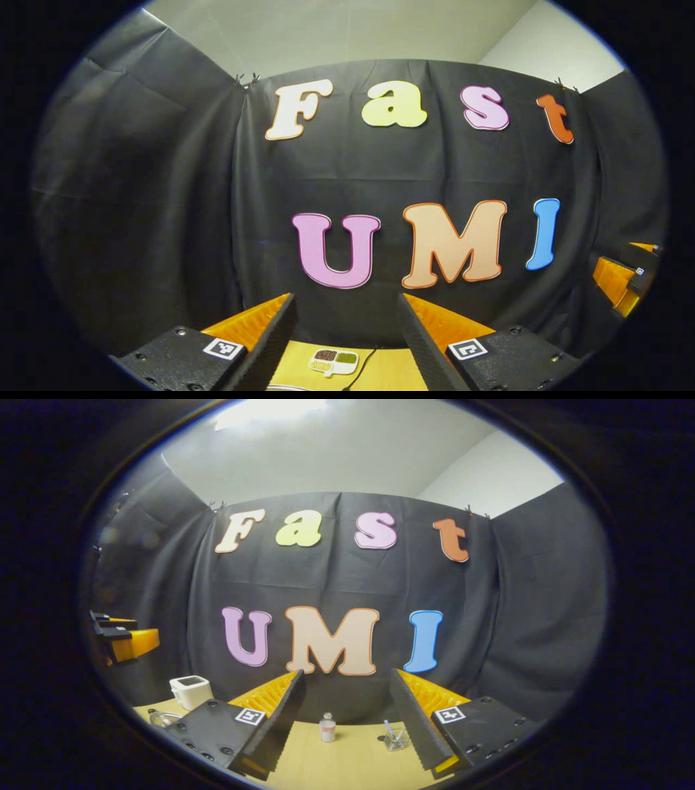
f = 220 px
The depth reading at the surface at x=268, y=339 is 7.6 centimeters.
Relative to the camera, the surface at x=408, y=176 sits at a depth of 67.6 centimeters.
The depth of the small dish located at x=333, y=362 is 49.0 centimeters.
